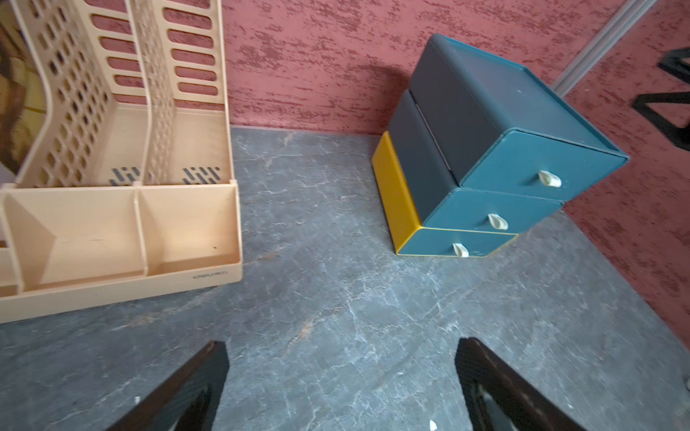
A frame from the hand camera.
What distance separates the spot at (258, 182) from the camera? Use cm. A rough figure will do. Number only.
39

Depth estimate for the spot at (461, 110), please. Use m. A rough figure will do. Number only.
0.27

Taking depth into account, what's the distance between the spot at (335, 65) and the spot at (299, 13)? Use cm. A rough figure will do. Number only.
10

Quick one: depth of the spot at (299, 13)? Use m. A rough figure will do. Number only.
0.37

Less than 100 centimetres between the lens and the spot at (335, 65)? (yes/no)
yes

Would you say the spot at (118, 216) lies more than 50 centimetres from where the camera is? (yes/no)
no

